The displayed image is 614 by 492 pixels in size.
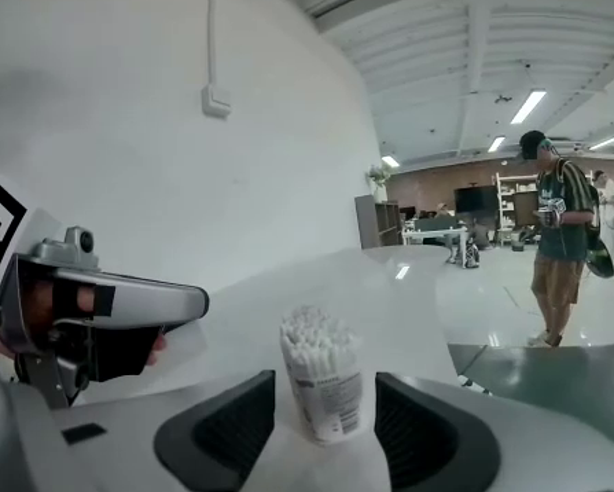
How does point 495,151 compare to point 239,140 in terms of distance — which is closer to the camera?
point 239,140

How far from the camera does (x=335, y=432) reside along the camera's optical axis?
0.10 m

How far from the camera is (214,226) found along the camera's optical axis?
581 millimetres

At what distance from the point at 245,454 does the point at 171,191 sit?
22.81 inches

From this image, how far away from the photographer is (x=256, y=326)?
12.07 inches

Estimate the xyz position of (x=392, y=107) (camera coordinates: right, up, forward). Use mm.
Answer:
(1303, 2214, 2853)

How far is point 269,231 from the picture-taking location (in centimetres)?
75.5

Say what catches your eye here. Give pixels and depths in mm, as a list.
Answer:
- cotton swab container [324, 375]: 100 mm

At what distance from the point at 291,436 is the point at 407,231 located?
437.7 cm

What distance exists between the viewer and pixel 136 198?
41.5cm

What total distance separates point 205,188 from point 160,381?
510mm

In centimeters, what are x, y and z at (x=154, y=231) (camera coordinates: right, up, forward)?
(-36.8, 4.2, 44.5)

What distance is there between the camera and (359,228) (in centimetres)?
143.0

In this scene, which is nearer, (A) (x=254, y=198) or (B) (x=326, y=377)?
(B) (x=326, y=377)

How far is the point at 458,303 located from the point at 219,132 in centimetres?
273.4

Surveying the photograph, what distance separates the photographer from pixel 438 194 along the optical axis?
4.40m

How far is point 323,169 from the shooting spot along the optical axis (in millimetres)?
1106

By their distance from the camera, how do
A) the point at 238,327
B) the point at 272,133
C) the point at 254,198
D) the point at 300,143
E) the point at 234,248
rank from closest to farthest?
the point at 238,327
the point at 234,248
the point at 254,198
the point at 272,133
the point at 300,143
